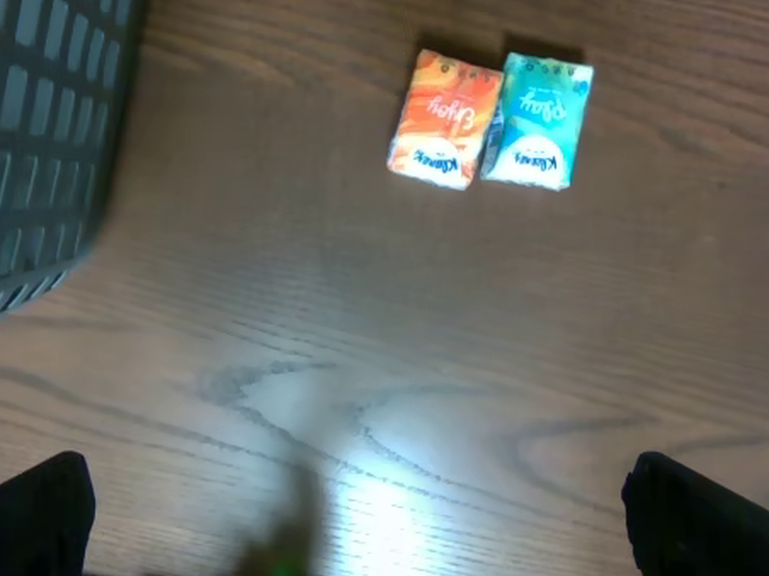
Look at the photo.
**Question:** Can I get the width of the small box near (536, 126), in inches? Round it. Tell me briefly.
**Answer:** Something like 2 in.

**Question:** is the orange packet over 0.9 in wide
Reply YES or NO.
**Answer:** YES.

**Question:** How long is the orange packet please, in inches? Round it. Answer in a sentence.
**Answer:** That's around 3 in.

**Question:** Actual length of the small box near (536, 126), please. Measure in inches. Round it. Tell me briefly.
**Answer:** Probably 3 in.

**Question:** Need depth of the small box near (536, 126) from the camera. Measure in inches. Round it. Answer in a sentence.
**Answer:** The camera is 13 in from the small box near (536, 126).

